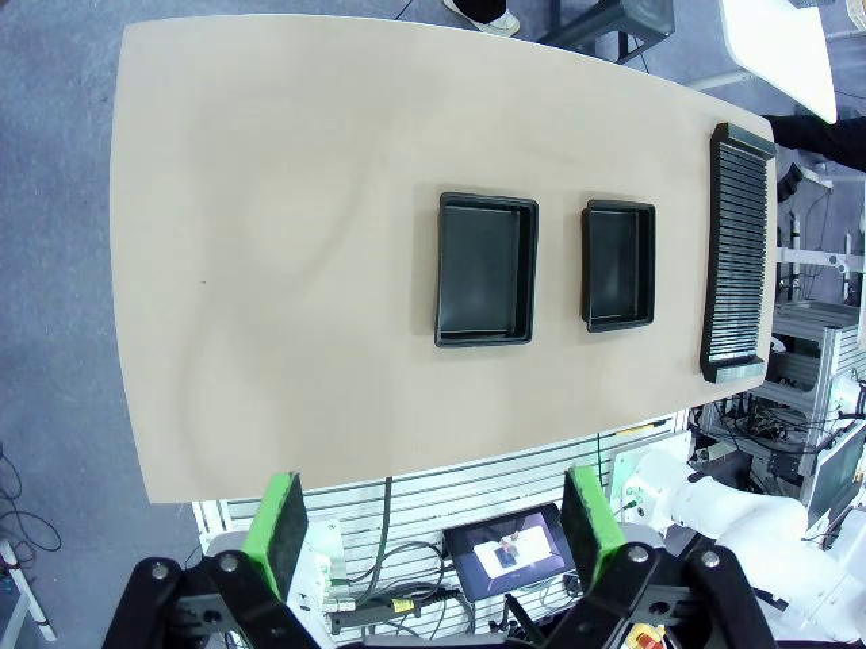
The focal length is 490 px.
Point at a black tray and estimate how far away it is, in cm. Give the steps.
Location: (489, 233)
Opposite edges: (483, 345), (489, 197)
Size in pixels = sqrt((489 - 483)^2 + (345 - 197)^2) = 148 px
True size ≈ 18.9 cm
Distance from the camera = focal length * true size / size in pixels = 490 * 18.9 / 148 = 62.6 cm
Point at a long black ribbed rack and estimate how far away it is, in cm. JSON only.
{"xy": [740, 154], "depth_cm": 75.9}
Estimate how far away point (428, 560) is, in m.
0.85
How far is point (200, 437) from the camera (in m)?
0.54
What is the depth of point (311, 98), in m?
0.51
